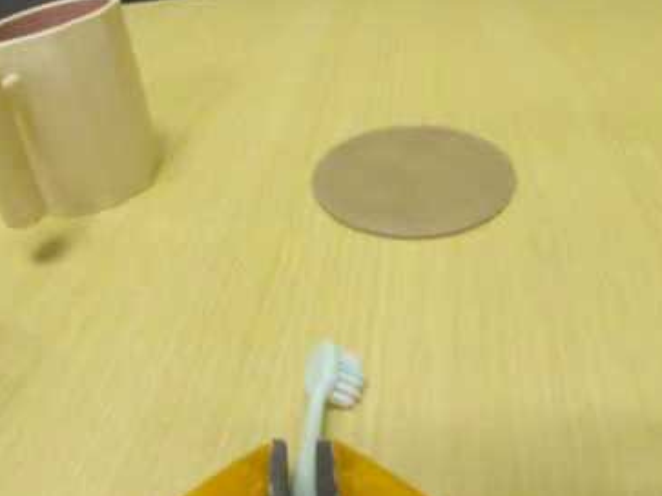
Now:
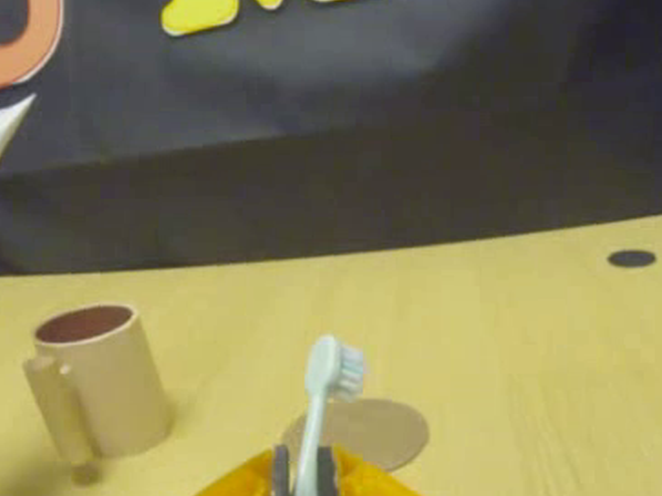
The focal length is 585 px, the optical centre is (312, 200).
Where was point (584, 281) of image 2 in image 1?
[650, 36]
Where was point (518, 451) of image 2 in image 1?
[627, 206]
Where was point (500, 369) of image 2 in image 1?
[577, 111]
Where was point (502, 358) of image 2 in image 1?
[577, 99]
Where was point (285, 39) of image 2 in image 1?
out of view
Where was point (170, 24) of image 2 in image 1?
out of view
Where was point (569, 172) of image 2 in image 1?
out of view
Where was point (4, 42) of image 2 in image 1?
out of view
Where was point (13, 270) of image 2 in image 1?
out of view
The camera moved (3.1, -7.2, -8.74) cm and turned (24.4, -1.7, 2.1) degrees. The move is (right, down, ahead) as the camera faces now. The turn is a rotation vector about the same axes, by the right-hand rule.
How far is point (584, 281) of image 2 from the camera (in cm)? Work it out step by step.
Same point in image 1: (650, 36)
Lens distortion: too large to triangulate
Depth ≈ 54.3 cm
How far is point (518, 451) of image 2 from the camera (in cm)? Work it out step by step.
Same point in image 1: (627, 206)
Lens distortion: too large to triangulate
Depth ≈ 30.4 cm
